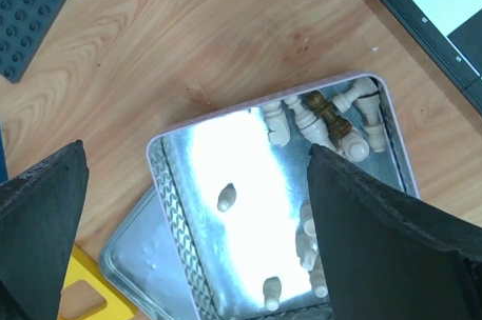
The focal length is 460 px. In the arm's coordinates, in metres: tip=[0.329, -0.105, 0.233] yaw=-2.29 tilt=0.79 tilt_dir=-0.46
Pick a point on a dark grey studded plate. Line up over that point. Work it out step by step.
Dark grey studded plate: at (31, 1)
Going straight down, the gripper lands at: (265, 88)
Gap right in the picture ≈ -0.194 m
Gap up in the picture ≈ 0.067 m
Picture right, in the arm's axes = (cos(yaw), sin(yaw)) = (cos(-2.29), sin(-2.29)) = (-0.659, -0.752)
Picture up, in the arm's axes = (-sin(yaw), cos(yaw)) = (0.752, -0.659)
Move = gap right · picture right + gap up · picture up = -0.194 · (-0.659, -0.752) + 0.067 · (0.752, -0.659) = (0.178, 0.102) m
New position = tip + move = (0.329, -0.105) + (0.178, 0.102) = (0.507, -0.003) m
Distance to move = √(0.178² + 0.102²) = 0.205 m
Already lined up (within 0.02 m)? 0.205 ≥ 0.02, so no
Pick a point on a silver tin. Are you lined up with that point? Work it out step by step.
Silver tin: at (210, 170)
Going straight down, the gripper lands at: (265, 88)
Gap right in the picture ≈ -0.041 m
Gap up in the picture ≈ -0.068 m
Picture right, in the arm's axes = (cos(yaw), sin(yaw)) = (cos(-2.29), sin(-2.29)) = (-0.659, -0.752)
Picture up, in the arm's axes = (-sin(yaw), cos(yaw)) = (0.752, -0.659)
Move = gap right · picture right + gap up · picture up = -0.041 · (-0.659, -0.752) + (-0.068) · (0.752, -0.659) = (-0.024, 0.076) m
New position = tip + move = (0.329, -0.105) + (-0.024, 0.076) = (0.305, -0.029) m
Distance to move = √((-0.024)² + 0.076²) = 0.080 m
Lined up (within 0.02 m)? 0.080 ≥ 0.02, so no
